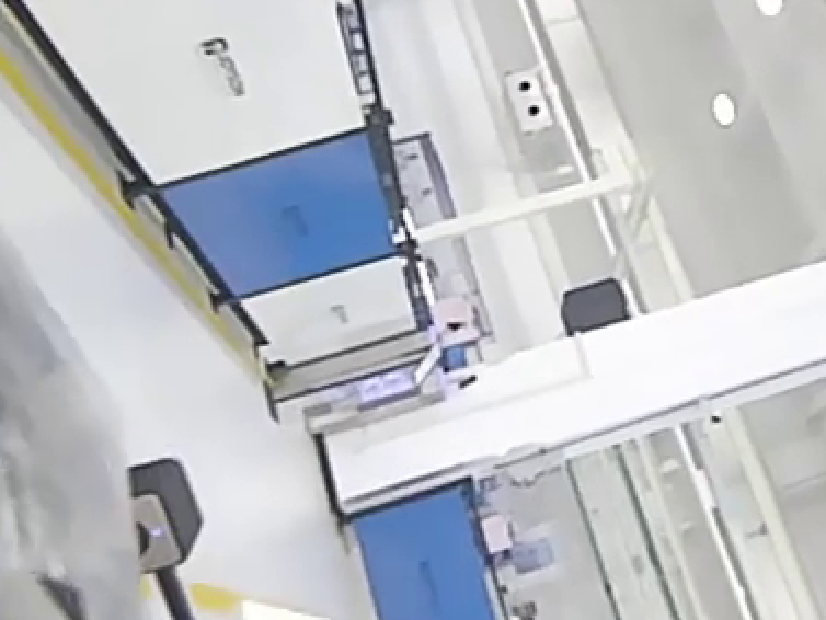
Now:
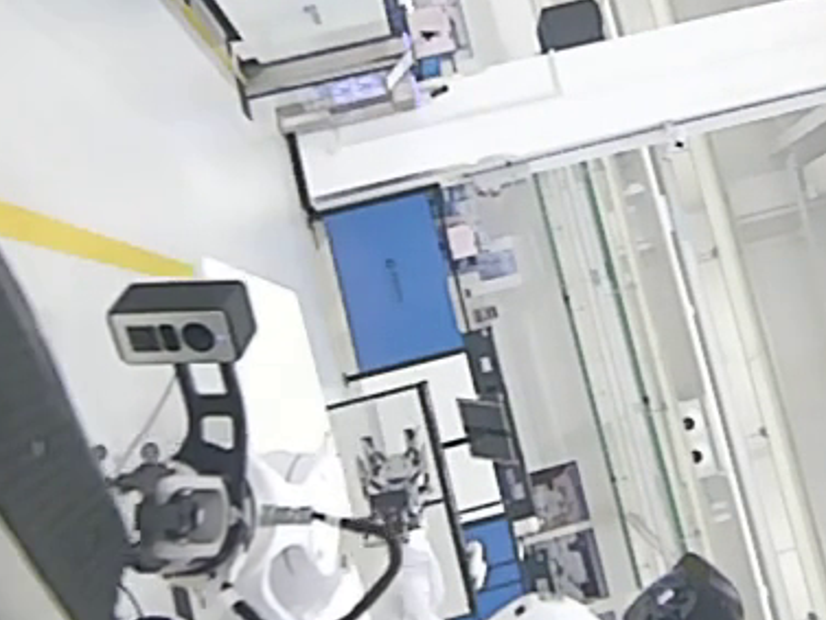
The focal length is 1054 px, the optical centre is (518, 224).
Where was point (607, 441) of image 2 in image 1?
out of view
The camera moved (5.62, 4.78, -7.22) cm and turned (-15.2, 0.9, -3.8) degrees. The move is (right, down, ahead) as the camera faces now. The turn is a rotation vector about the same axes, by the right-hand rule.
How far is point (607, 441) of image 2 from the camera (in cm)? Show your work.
Match in image 1: out of view, so can't triangulate
Depth ≈ 785.5 cm
